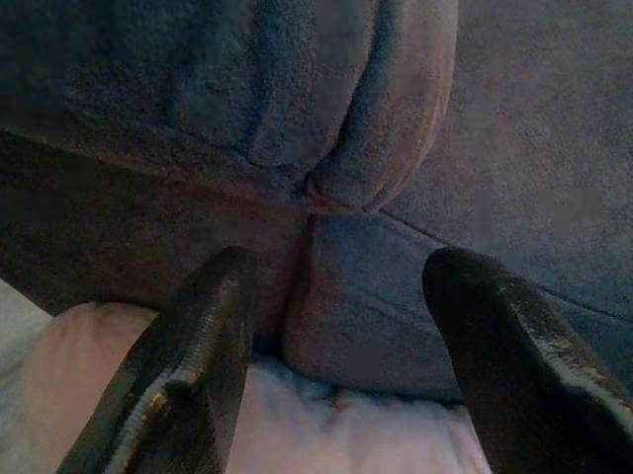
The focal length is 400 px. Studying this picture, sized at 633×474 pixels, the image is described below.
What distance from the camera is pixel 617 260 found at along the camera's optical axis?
0.174 meters

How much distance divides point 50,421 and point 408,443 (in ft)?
0.692

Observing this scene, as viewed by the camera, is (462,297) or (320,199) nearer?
(462,297)

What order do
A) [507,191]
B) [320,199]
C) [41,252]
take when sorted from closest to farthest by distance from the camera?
[320,199] < [507,191] < [41,252]

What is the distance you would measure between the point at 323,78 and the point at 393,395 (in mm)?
229

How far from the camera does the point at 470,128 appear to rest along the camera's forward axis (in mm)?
174

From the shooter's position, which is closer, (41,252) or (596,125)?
(596,125)

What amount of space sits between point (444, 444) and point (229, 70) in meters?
0.240

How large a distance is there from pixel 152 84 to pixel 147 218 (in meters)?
0.124

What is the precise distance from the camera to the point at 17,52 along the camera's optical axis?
0.214 ft

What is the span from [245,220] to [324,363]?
108mm

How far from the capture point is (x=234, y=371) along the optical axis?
77mm

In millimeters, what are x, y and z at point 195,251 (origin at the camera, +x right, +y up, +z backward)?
(-63, -8, -198)

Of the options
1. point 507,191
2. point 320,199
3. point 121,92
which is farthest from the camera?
point 507,191

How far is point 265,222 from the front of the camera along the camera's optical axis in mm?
179

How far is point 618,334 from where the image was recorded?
18.9cm

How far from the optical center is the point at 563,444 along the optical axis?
0.187ft

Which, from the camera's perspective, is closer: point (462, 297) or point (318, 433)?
point (462, 297)

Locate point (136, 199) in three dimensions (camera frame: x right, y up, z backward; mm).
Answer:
(-81, 15, -174)

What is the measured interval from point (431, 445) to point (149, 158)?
22.6 cm

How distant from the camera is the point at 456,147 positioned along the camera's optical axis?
0.171 metres

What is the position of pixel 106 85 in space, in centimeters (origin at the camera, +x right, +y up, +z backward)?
(-3.8, 2.7, -7.0)

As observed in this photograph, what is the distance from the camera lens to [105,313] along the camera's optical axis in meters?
0.244
